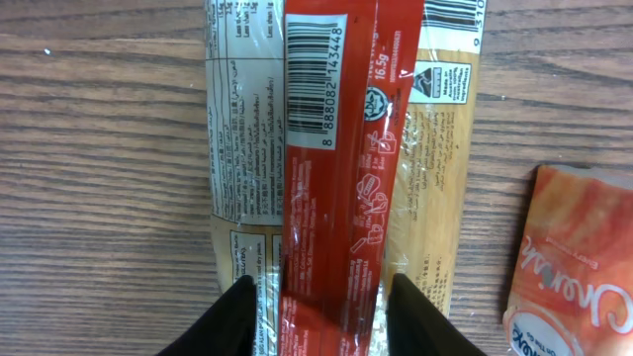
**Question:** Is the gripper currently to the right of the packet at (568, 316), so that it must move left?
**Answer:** No.

